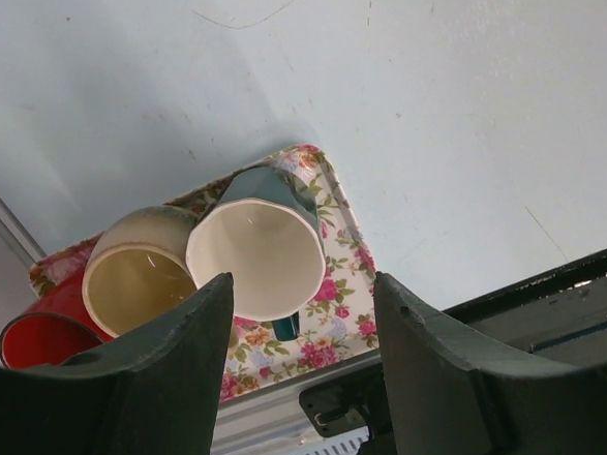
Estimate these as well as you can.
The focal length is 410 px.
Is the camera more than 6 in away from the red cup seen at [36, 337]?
yep
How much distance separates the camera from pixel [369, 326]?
The estimated depth of pixel [369, 326] from the camera is 39.5 cm.
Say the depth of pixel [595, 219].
Pixel [595, 219] is at a depth of 35.2 cm.
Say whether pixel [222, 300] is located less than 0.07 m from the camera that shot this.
nope
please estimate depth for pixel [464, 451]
Pixel [464, 451] appears at a camera distance of 6.7 cm.
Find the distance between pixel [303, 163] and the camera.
Pixel [303, 163] appears at a camera distance of 33.1 cm.
